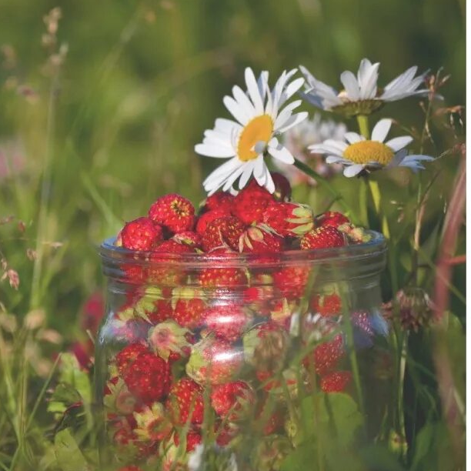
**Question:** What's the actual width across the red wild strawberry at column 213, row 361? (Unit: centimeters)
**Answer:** ~1.8 cm.

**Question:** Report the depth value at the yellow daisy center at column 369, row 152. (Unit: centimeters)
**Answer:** ~46.1 cm.

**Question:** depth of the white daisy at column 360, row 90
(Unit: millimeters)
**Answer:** ~470 mm.

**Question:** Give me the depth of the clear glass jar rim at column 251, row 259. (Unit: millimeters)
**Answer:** ~418 mm.

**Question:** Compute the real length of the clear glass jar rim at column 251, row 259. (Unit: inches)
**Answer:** ~3.4 in.

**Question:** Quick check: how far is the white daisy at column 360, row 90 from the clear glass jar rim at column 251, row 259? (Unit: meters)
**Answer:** ~0.088 m.

